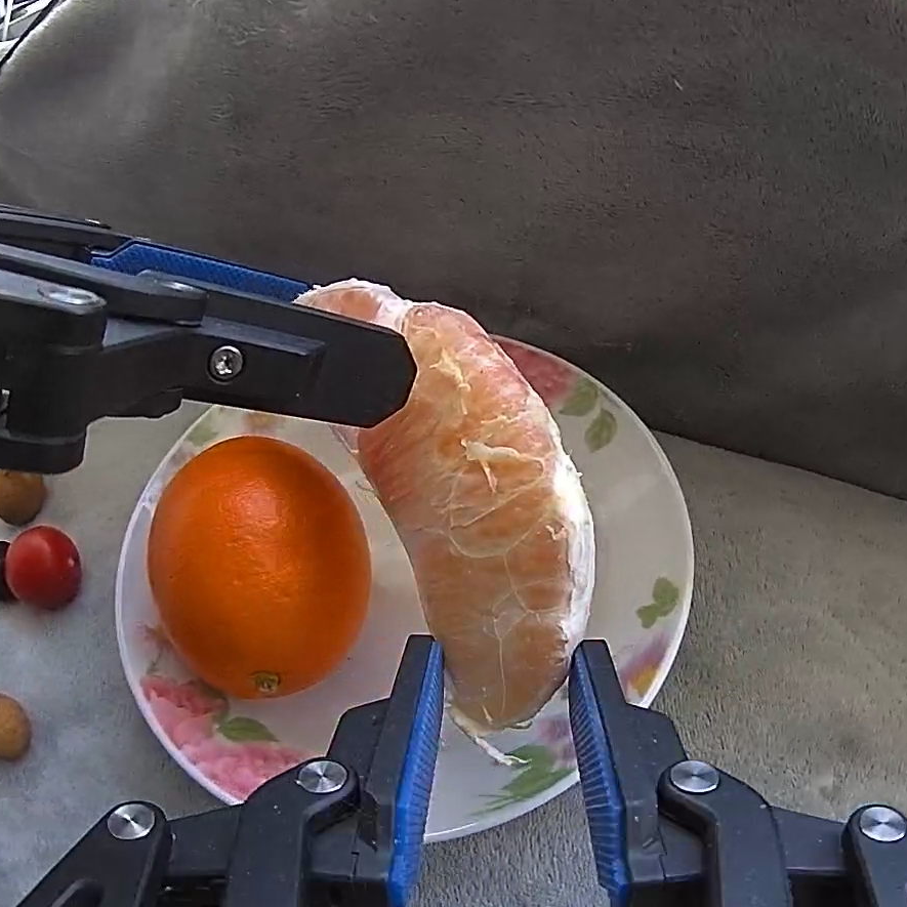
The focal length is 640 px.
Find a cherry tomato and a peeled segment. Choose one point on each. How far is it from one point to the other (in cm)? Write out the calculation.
Cherry tomato: at (42, 559), depth ≈ 18.8 cm
Peeled segment: at (475, 476), depth ≈ 11.0 cm
Offset across the image ≈ 16.5 cm
Depth offset = 18.8 - 11.0 = 7.8 cm
Straight-line distance = sqrt(offset across the image^2 + depth offset^2) = sqrt(16.5^2 + 7.8^2) = 18.3 cm
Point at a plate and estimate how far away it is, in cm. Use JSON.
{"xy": [230, 744], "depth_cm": 15.2}
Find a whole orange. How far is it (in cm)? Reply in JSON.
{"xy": [258, 549], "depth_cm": 14.4}
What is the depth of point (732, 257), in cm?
17.4
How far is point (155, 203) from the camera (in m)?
0.216
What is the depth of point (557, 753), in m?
0.147
